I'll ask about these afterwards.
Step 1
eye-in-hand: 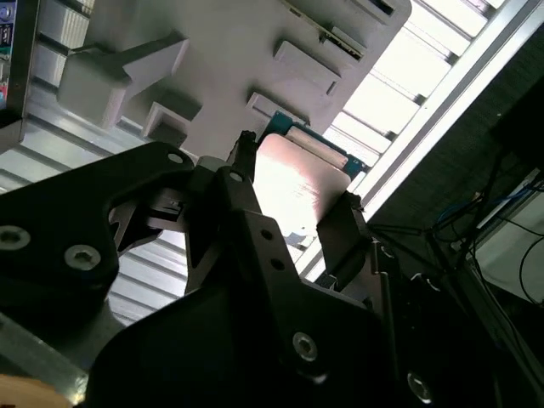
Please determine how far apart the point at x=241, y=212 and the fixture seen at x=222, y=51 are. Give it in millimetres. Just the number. 233
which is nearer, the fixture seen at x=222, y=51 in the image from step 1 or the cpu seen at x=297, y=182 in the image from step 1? cpu
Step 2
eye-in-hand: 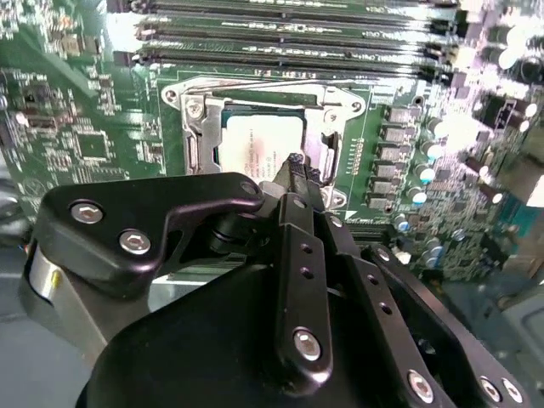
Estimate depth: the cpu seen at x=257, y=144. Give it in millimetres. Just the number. 174
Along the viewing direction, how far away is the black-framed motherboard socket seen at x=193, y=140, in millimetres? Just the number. 176
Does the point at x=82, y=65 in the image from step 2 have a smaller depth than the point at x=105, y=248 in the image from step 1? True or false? false
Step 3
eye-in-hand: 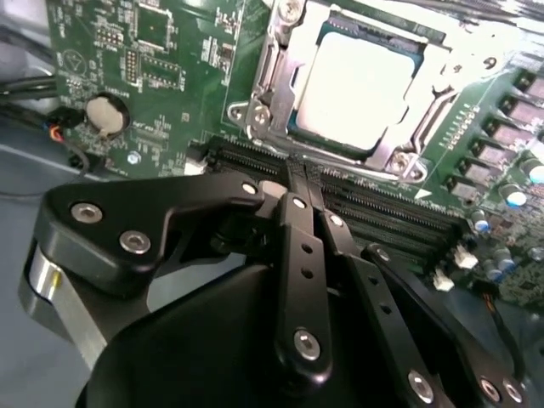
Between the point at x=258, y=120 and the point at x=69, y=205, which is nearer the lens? point at x=69, y=205
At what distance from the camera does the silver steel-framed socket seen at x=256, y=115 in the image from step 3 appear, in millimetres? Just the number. 158
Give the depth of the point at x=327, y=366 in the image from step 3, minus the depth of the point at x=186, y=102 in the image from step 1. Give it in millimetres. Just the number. -237
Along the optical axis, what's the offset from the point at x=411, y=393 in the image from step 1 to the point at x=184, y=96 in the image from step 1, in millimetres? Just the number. 238
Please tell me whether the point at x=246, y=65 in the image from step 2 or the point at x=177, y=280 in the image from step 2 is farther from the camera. point at x=177, y=280 in the image from step 2
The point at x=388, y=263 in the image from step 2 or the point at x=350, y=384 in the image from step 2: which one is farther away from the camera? point at x=388, y=263 in the image from step 2
